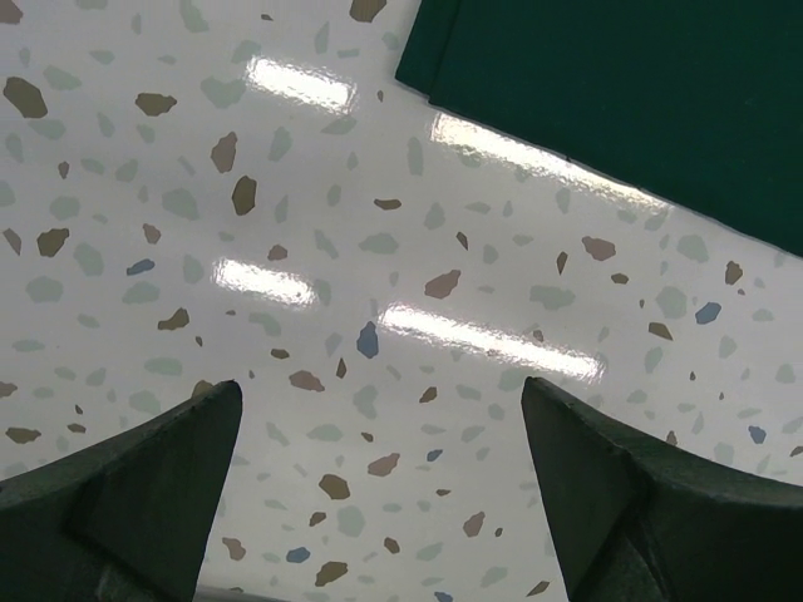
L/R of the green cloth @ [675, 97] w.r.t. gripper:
right
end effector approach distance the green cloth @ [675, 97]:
164 mm
